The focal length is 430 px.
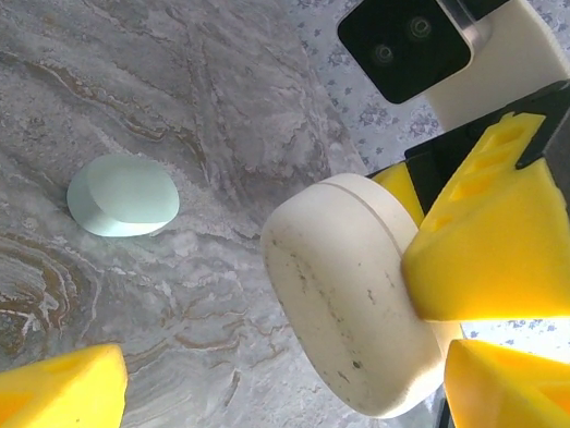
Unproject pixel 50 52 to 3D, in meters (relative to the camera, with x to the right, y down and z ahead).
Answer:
(-0.139, -0.096, 0.247)

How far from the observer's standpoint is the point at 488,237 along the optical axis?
0.09 meters

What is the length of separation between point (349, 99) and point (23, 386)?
2.322ft

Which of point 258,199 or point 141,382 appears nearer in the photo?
point 141,382

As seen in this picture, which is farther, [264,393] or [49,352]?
[264,393]

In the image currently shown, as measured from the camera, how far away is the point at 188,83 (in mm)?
355

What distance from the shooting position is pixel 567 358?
25.81 inches

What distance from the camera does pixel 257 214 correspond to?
359 millimetres

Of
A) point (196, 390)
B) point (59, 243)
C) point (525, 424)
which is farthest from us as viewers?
point (196, 390)

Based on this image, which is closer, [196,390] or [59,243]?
[59,243]

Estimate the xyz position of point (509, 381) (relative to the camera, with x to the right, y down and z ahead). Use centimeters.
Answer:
(3.7, 2.7, 7.0)

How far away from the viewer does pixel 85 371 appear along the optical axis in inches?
3.02

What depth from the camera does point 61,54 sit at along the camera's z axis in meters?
0.25

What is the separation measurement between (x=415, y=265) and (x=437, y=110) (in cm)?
11.5

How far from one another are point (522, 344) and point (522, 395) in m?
0.73

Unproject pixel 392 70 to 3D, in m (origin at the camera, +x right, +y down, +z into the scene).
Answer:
(0.041, -0.055, 0.163)

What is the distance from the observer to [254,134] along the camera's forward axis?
41.4cm

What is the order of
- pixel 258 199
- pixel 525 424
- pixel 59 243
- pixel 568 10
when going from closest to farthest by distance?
pixel 525 424 → pixel 59 243 → pixel 258 199 → pixel 568 10

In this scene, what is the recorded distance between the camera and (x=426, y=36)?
0.484 feet

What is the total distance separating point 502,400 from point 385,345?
0.03 meters

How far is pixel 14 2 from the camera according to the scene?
0.24 m

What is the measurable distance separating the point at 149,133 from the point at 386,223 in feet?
0.77

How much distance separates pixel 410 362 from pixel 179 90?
0.989ft
